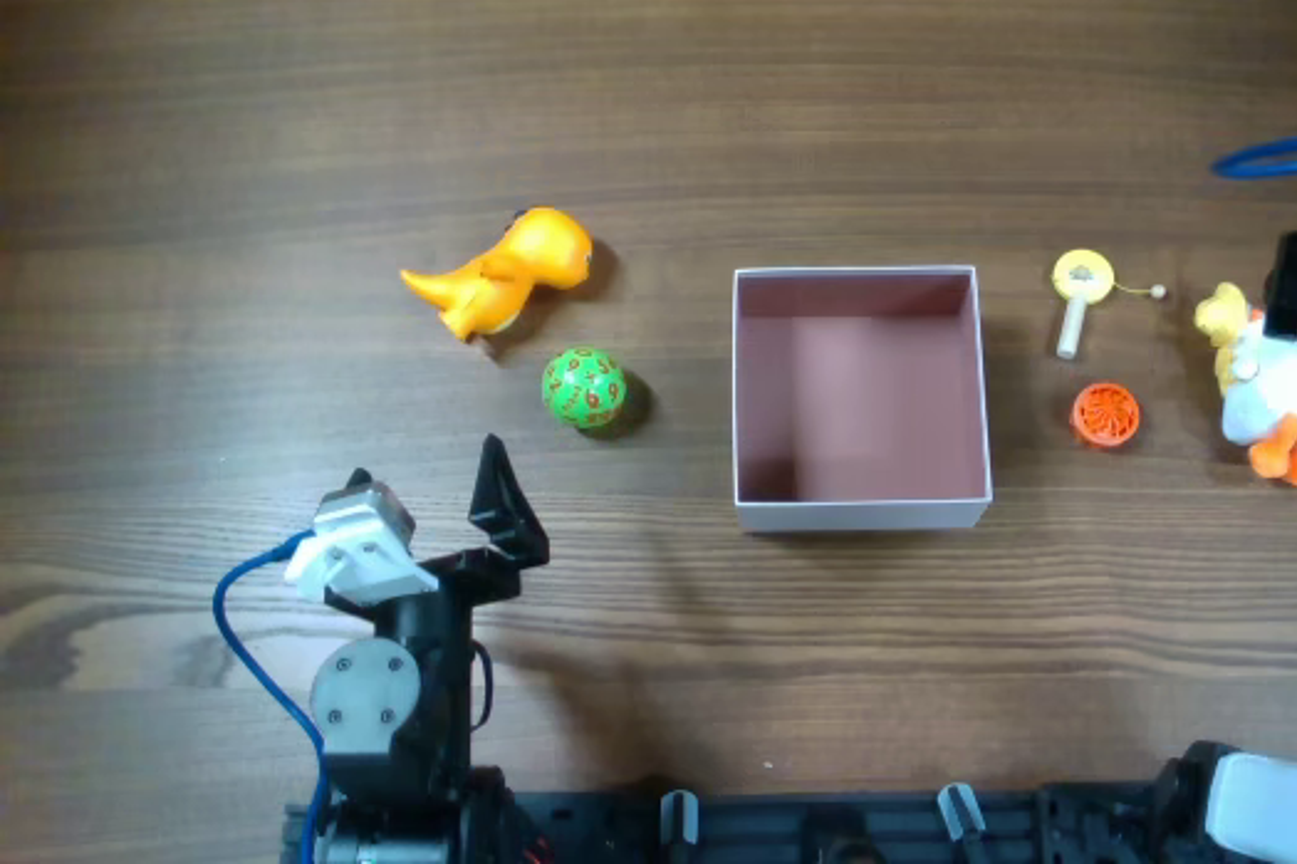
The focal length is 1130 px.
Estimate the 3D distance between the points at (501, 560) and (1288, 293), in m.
0.522
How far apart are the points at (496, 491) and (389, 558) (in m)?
0.075
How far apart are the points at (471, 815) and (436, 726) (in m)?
0.059
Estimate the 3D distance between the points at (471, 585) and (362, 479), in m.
0.123
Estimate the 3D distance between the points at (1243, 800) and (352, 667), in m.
0.499
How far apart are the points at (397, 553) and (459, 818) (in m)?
0.164
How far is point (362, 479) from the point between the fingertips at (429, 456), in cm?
4.8
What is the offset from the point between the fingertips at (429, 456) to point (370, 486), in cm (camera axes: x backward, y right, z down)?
-0.9, -4.3, 2.0
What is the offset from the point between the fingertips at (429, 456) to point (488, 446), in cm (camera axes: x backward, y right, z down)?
2.4, 4.6, -0.7
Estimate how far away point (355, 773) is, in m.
0.582
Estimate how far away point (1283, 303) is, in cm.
70.1
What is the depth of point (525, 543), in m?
0.708
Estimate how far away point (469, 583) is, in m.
0.700
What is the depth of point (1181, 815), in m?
0.715
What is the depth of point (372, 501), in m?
0.765
